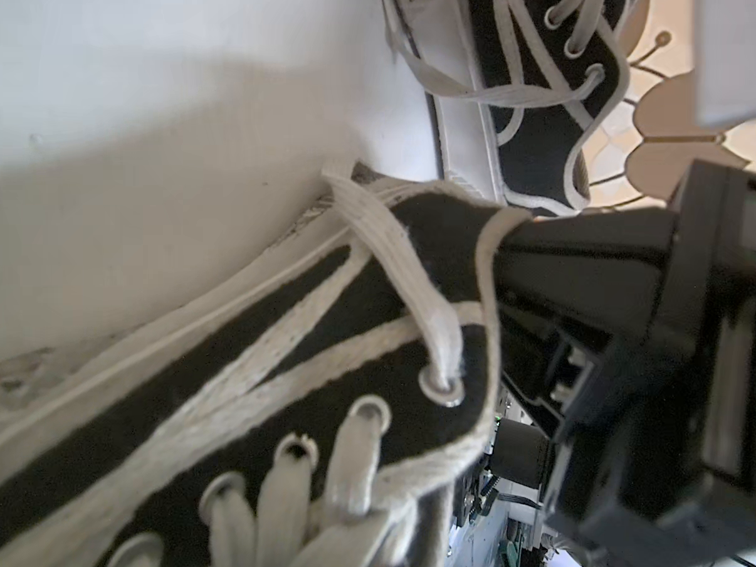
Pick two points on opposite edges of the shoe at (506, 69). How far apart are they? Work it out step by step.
True span ≈ 9.2 cm
Edge pixels: (411, 69), (628, 69)
Span in pixels = 628 - 411 = 217 px
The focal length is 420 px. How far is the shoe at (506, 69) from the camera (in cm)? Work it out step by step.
Distance = focal length * true span / span in pixels = 420 * 9.2 / 217 = 17.8 cm
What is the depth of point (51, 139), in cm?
7.8
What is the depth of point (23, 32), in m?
0.07
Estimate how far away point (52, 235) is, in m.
0.08
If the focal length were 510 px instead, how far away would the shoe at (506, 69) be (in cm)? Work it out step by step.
Distance = focal length * true span / span in pixels = 510 * 9.2 / 217 = 21.6 cm
